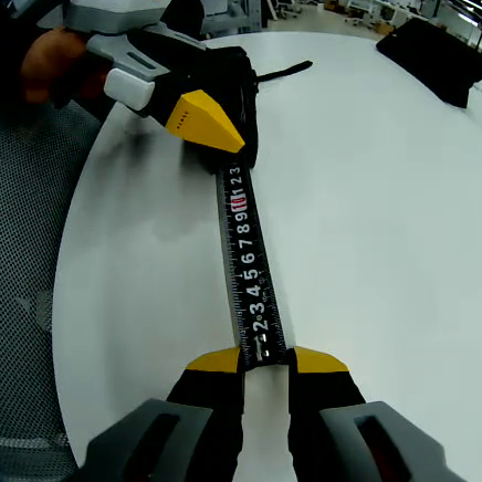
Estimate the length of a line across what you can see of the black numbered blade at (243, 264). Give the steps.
Physical span ≈ 2.2 cm
Edge pixels: (226, 268), (267, 259)
Span in the image = sqrt((267 - 226)^2 + (268 - 259)^2) = 42 px
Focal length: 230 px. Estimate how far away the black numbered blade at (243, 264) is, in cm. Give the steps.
Depth = focal length * physical span / span in the image = 230 * 2.2 / 42 = 12.0 cm
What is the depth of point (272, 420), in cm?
10.5
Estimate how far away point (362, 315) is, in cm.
13.2
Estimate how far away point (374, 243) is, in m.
0.153
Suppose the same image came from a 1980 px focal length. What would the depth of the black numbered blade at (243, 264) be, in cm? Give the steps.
Depth = focal length * physical span / span in the image = 1980 * 2.2 / 42 = 103.7 cm
